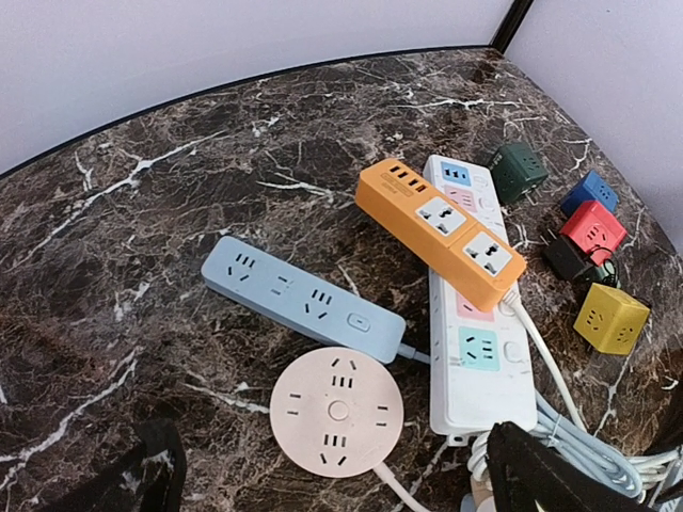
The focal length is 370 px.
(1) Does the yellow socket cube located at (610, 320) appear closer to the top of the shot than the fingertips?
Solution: Yes.
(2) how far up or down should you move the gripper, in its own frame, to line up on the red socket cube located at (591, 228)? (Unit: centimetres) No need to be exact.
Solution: Down: 3cm.
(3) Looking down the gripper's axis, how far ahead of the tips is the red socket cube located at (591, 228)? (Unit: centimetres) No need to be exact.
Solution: Around 28cm.
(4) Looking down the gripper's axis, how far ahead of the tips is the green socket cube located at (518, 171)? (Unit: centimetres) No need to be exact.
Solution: Around 33cm.
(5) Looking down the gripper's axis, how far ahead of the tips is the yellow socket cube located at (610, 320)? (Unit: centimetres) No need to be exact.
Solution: Around 19cm.
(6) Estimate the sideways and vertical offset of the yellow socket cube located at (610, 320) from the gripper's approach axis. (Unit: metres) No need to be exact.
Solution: Right: 0.29m / down: 0.10m.
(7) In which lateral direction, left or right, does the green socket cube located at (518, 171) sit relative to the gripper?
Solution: Right.
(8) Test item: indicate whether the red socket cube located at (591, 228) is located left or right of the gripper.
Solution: Right.
